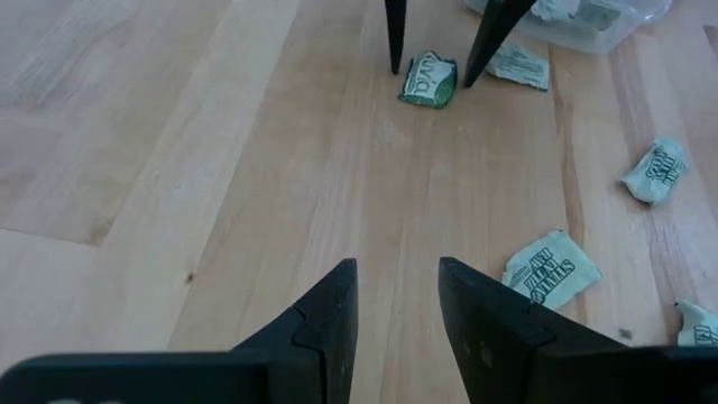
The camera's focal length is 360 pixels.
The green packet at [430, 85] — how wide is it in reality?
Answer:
0.031 metres wide.
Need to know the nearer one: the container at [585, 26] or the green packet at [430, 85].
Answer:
The green packet is the nearer one.
